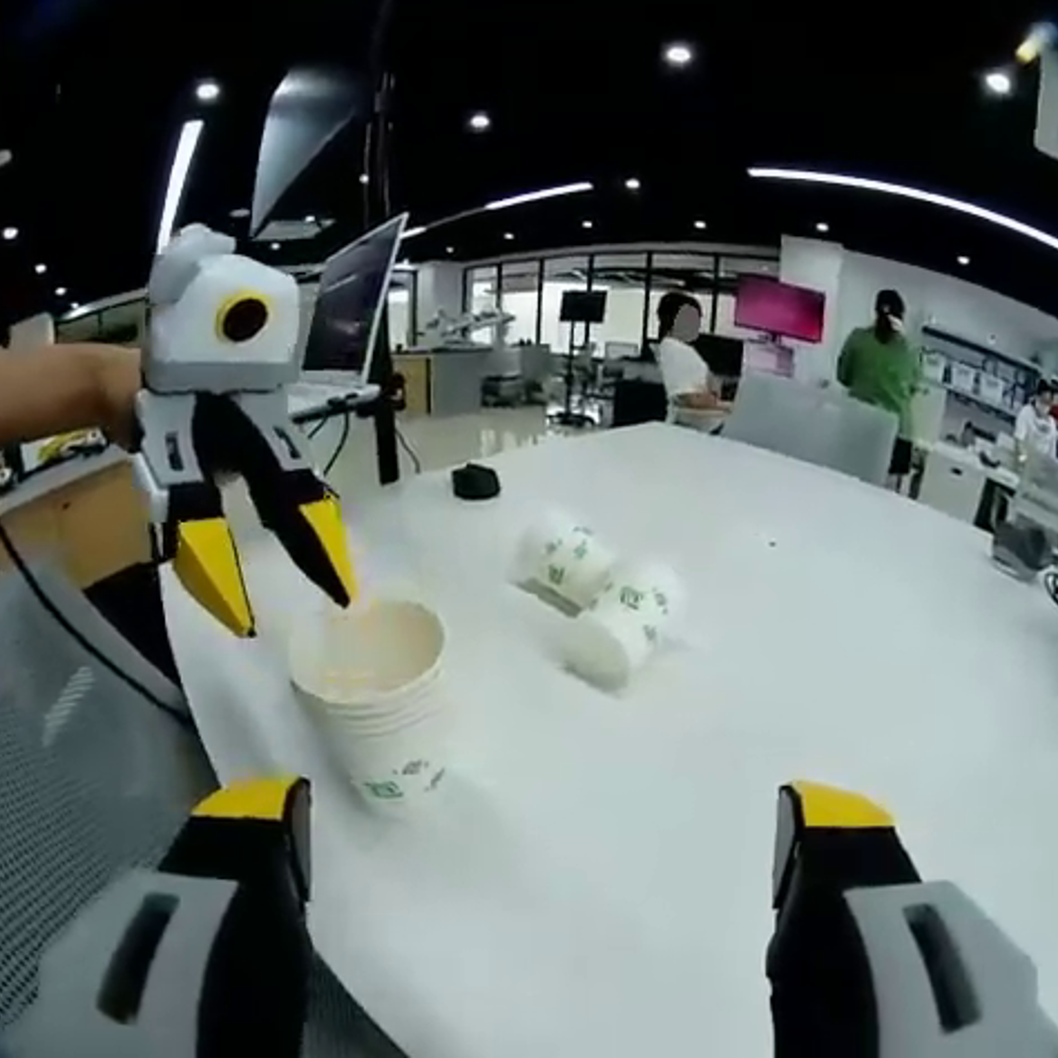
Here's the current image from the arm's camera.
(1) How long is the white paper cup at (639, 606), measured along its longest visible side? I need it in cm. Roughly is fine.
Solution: I'd say 10cm.
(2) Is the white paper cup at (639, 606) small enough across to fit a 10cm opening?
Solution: Yes.
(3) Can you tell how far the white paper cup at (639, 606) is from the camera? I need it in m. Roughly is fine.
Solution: Close to 0.31m.
